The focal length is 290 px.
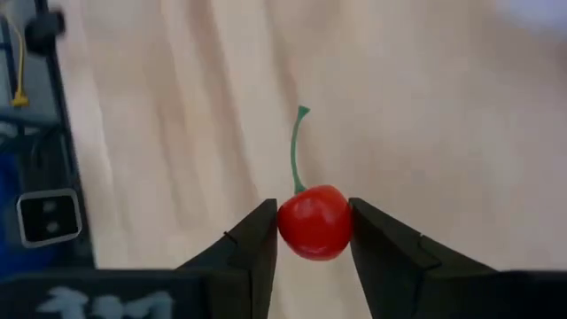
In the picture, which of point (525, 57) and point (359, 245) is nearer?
point (359, 245)

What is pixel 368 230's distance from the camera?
0.272ft

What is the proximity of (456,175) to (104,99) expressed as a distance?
29.0cm

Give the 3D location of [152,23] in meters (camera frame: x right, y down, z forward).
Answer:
(-0.111, -0.116, 0.241)

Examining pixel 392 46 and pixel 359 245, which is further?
pixel 392 46

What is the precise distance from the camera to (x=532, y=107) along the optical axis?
0.15 metres

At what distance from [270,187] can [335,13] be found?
12.3 cm

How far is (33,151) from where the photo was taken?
0.880 ft

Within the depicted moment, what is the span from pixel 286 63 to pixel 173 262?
0.599 ft

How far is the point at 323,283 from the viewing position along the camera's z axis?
0.626 ft

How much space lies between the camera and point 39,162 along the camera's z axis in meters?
0.27

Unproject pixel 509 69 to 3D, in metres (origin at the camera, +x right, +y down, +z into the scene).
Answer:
(0.121, -0.049, 0.152)

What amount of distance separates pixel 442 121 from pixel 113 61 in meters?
0.27

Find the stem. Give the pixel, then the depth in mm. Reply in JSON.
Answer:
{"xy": [294, 151], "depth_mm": 197}

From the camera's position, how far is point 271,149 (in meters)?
0.20

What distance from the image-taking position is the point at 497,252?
0.510 ft

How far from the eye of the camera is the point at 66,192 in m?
0.26

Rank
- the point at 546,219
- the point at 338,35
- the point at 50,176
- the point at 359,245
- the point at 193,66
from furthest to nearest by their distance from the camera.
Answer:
the point at 50,176 > the point at 193,66 > the point at 338,35 > the point at 546,219 > the point at 359,245

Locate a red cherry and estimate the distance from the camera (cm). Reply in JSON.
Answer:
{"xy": [311, 224], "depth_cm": 9.0}
